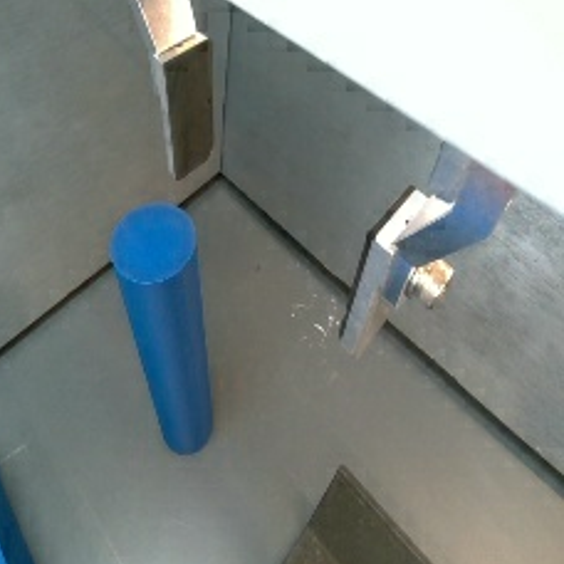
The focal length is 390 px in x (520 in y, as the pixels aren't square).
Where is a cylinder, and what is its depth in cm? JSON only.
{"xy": [162, 327], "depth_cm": 19.2}
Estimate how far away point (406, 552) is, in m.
0.227
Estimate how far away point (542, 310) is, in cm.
28.1
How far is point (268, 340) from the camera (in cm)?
33.7
